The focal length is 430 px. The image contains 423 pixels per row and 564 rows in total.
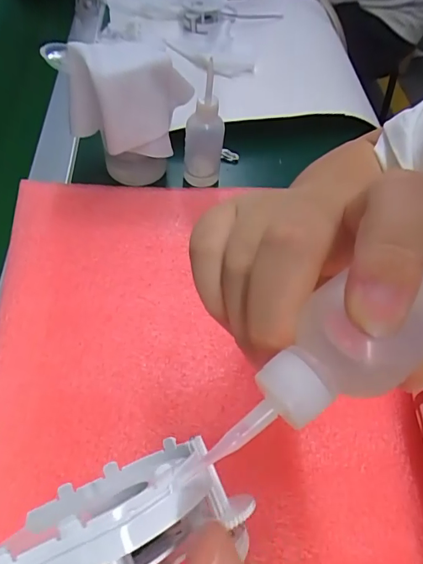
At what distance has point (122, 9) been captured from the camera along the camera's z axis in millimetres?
613

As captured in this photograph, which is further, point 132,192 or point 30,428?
point 132,192

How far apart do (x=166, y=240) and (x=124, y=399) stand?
142 millimetres

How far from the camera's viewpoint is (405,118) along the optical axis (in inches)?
12.37

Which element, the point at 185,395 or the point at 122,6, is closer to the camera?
the point at 185,395

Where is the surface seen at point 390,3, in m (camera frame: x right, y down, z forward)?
(0.315, -0.492, 0.764)

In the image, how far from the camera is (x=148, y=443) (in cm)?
27.4

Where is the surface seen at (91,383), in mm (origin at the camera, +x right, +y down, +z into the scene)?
(-82, 69, 296)

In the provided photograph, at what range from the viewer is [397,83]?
1.36 meters

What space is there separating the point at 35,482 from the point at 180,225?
0.23 m

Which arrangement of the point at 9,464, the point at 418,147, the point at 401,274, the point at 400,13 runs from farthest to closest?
the point at 400,13, the point at 418,147, the point at 9,464, the point at 401,274

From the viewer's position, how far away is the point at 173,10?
1.892ft

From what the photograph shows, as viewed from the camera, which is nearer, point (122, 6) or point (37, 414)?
point (37, 414)

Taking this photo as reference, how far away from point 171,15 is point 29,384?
52.0 centimetres

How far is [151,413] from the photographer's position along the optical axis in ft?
0.94

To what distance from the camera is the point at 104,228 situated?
37.6 cm

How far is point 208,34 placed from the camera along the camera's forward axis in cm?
56.2

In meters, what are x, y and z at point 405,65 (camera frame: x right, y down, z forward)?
(0.581, -0.649, 1.299)

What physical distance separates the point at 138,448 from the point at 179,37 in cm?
53.6

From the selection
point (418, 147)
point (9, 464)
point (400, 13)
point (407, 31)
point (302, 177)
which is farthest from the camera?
point (407, 31)

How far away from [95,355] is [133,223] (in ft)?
0.42

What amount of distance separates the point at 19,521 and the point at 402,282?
0.24m

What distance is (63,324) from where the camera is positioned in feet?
1.05
